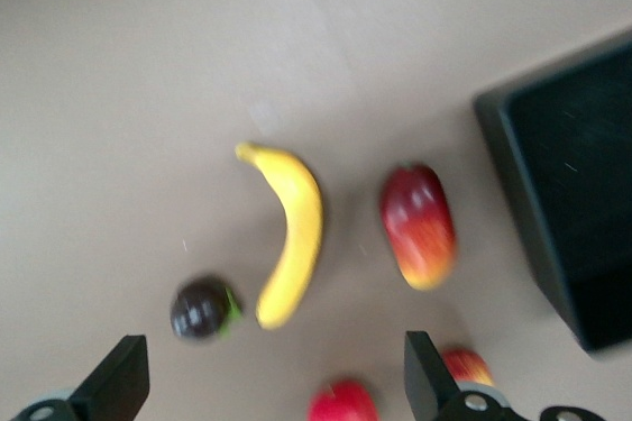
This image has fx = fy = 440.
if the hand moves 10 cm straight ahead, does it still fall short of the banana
yes
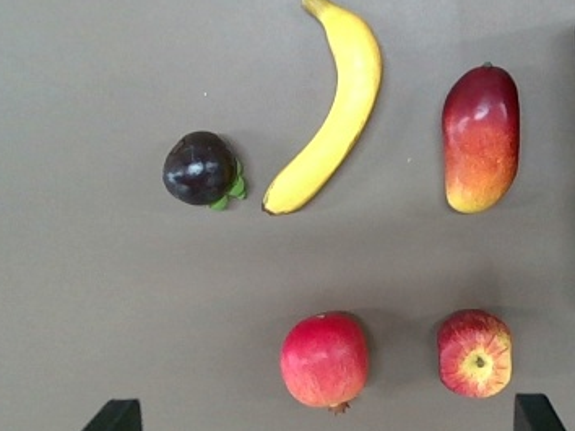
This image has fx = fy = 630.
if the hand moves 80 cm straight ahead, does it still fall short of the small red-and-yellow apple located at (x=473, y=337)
no
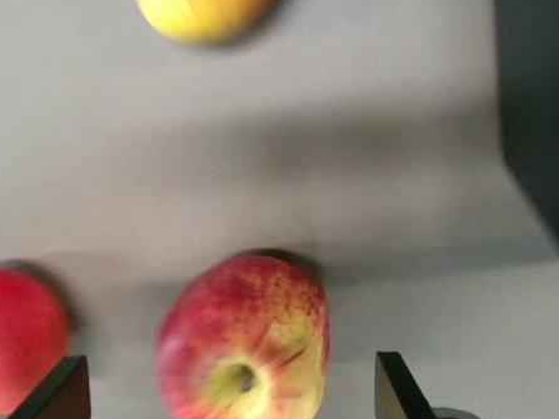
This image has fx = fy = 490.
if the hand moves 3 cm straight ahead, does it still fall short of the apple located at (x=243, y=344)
no
